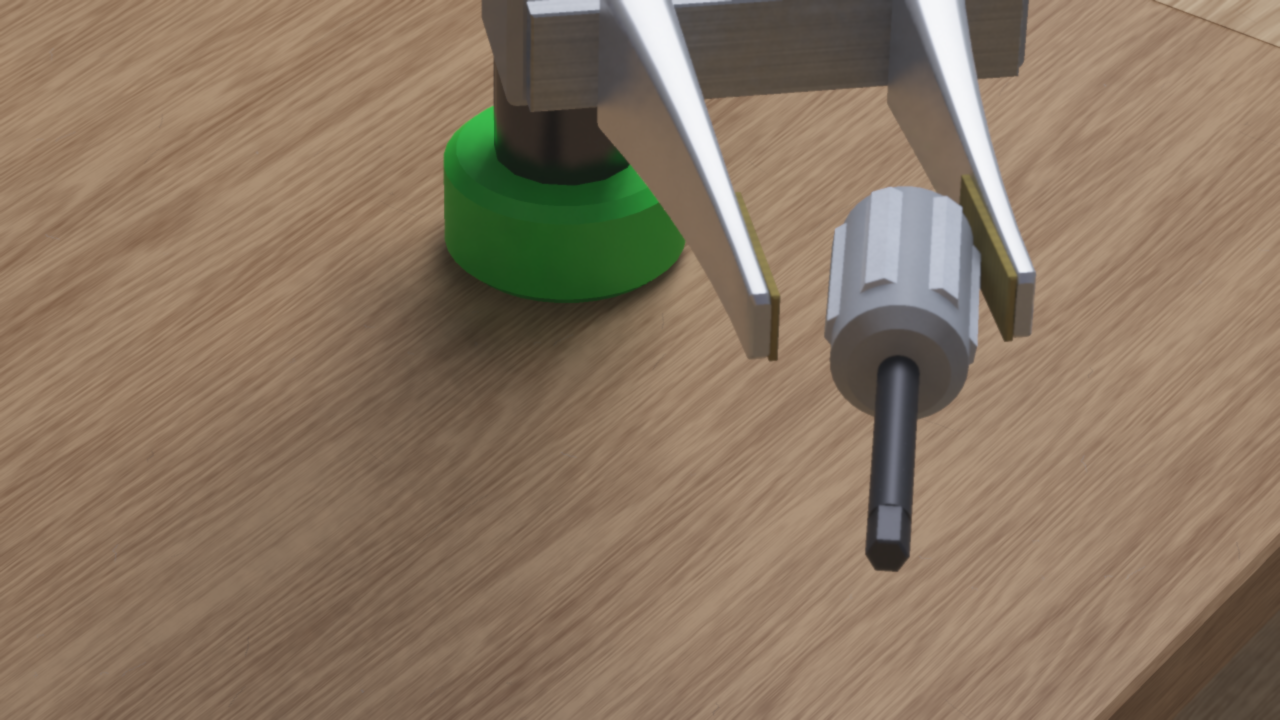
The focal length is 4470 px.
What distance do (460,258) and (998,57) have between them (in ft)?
1.663

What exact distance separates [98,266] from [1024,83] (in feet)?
1.038

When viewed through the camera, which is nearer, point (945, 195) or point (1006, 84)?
point (945, 195)

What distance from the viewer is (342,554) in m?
1.258

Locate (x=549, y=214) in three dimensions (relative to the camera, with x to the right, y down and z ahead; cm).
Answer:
(-2.7, -4.4, 134.5)

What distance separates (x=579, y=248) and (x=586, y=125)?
0.037m

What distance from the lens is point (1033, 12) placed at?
4.975ft

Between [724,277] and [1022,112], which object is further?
[1022,112]

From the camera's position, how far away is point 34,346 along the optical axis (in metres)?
1.342

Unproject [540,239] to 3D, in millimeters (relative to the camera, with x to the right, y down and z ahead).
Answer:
(-30, -36, 1348)

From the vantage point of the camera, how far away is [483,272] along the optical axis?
136.5cm

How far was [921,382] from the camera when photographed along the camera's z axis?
77.7cm

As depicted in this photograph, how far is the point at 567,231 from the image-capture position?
4.415 feet

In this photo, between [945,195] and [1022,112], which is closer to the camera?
[945,195]

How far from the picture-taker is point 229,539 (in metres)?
1.263

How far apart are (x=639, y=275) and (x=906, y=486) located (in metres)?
0.625

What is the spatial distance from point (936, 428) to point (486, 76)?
0.243 metres

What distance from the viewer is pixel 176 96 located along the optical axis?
57.63 inches

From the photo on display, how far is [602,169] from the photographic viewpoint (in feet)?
4.447

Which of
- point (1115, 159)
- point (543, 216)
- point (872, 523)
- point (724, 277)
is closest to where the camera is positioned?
point (872, 523)

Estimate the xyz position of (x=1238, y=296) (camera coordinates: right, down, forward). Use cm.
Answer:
(18.4, -2.0, 137.3)

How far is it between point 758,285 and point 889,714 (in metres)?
0.432

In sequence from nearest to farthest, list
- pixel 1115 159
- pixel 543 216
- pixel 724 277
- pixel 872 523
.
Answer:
pixel 872 523, pixel 724 277, pixel 543 216, pixel 1115 159
